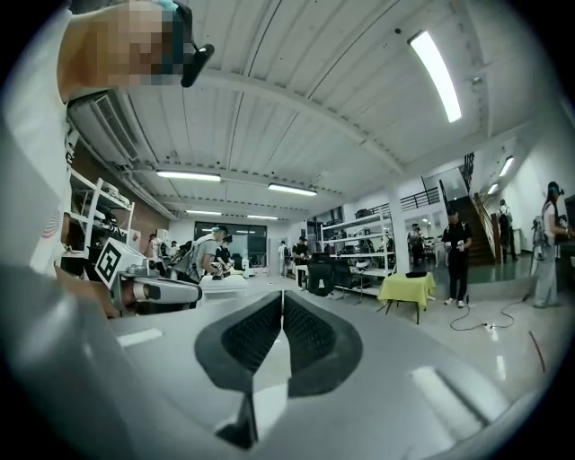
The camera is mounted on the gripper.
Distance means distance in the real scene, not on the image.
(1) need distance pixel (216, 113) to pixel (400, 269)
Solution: 4301 mm.
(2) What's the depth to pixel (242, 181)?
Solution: 2764 mm.
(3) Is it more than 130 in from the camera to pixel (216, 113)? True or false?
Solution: False.
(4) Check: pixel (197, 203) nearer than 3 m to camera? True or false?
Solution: False.
